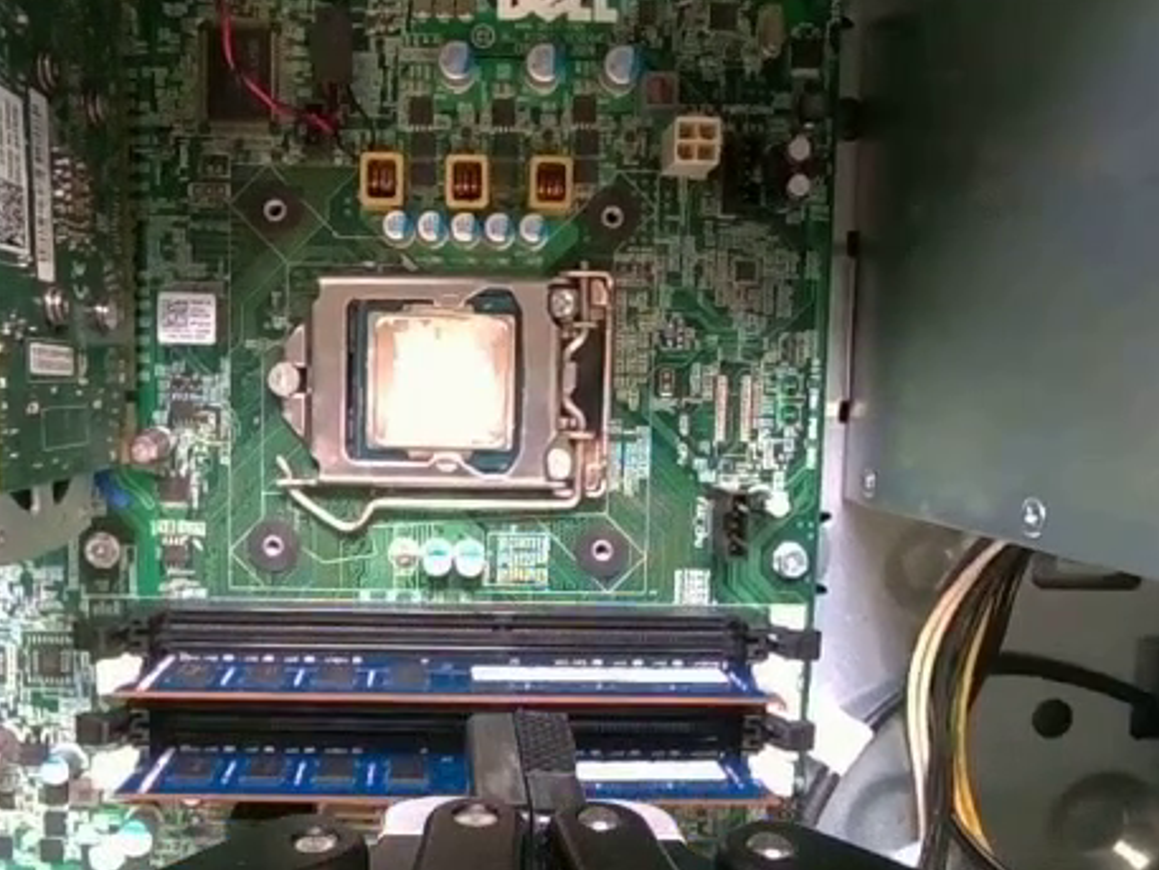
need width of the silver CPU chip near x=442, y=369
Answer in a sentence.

The width of the silver CPU chip near x=442, y=369 is 32 mm.

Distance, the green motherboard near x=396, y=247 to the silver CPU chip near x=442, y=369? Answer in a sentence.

Taking depth into account, the green motherboard near x=396, y=247 and the silver CPU chip near x=442, y=369 are 29 mm apart.

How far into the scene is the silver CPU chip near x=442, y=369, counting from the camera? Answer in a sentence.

The depth at the silver CPU chip near x=442, y=369 is 222 mm.

